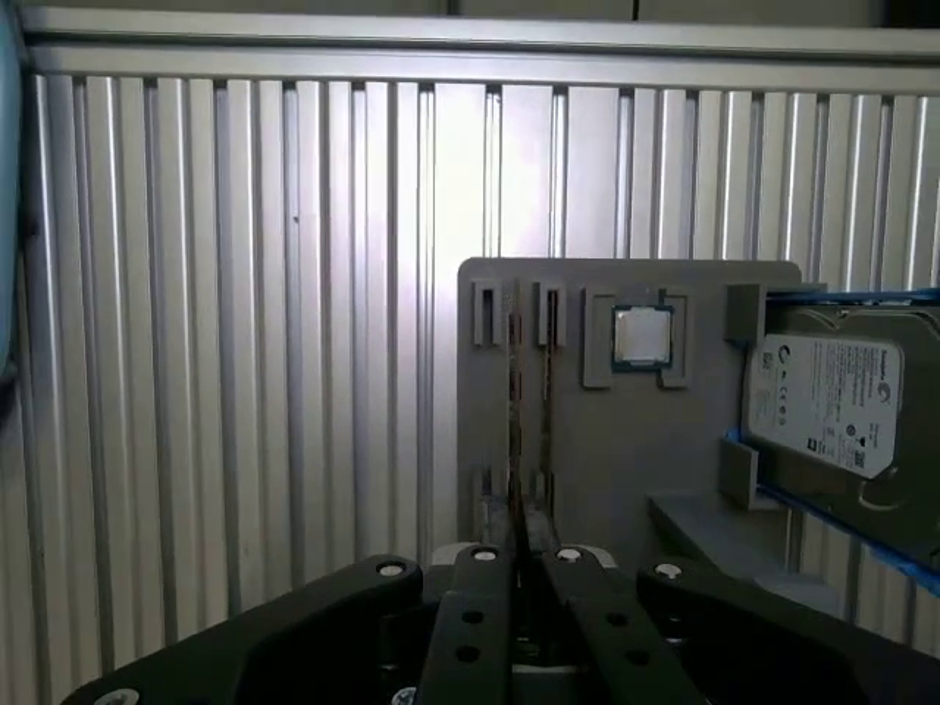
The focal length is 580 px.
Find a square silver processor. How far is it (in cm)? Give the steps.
Pixel: (641, 326)
Edge pixels: (642, 307), (642, 364)
Apparent size = 364 − 307 = 57 px
True size ≈ 3.3 cm
Distance = focal length × true size ÷ apparent size = 580 × 3.3 ÷ 57 = 33.6 cm
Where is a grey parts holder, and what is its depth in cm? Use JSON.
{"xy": [638, 434], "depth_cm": 35.0}
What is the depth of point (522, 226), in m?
0.34
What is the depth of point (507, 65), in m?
0.34
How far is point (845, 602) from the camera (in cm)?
37.3
